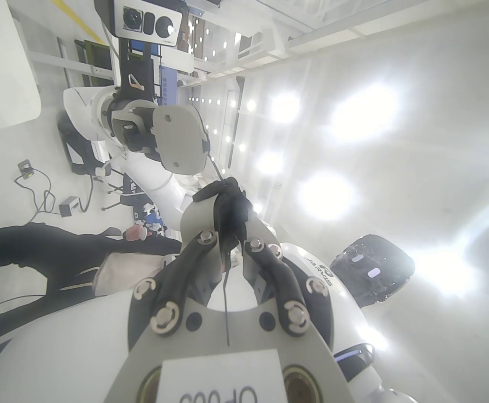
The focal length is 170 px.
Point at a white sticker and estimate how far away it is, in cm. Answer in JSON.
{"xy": [250, 377], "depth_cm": 5.0}
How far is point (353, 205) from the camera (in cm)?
352.4
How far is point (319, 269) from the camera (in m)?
0.385
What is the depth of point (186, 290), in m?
0.071
